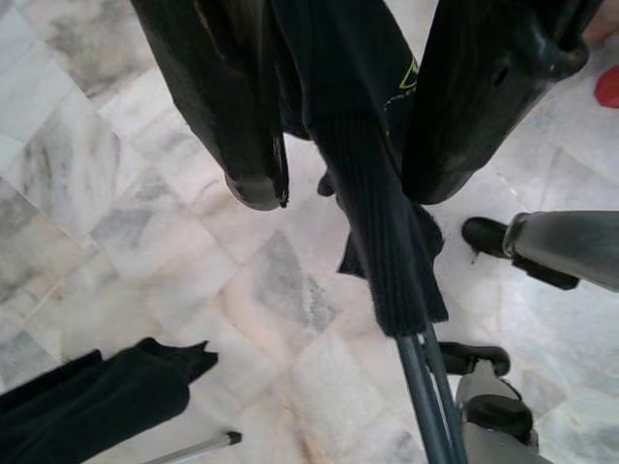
Between the spot at pixel (389, 173) and the spot at pixel (109, 256), the one closer to the camera is the spot at pixel (389, 173).
The camera is separated from the spot at pixel (302, 414) by 0.919 m.
The camera is separated from the spot at pixel (86, 272) by 1.015 m.
The actual distance between the spot at pixel (86, 272) and the spot at pixel (339, 300) is close to 0.670 m.
Judging by eye, the spot at pixel (192, 159) is 0.944 m from the camera.
Judging by eye, the spot at pixel (267, 397) is 0.934 m from the camera.
Along the camera's viewing axis, the spot at pixel (339, 300) is 0.903 m out.
Straight-line distance, the spot at pixel (267, 397) to the spot at pixel (109, 256): 0.541 m.
